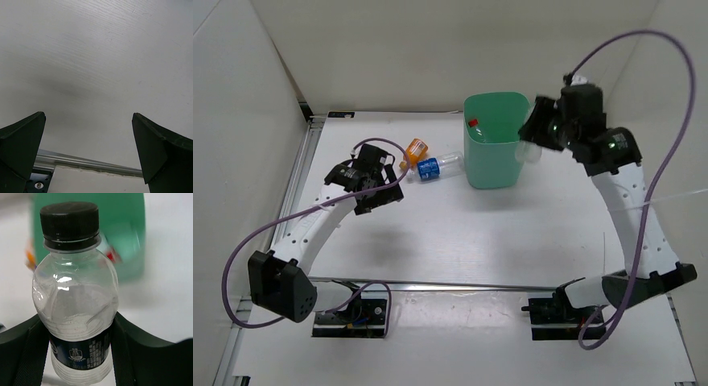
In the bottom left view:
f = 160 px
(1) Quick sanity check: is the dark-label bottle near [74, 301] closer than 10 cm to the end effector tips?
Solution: yes
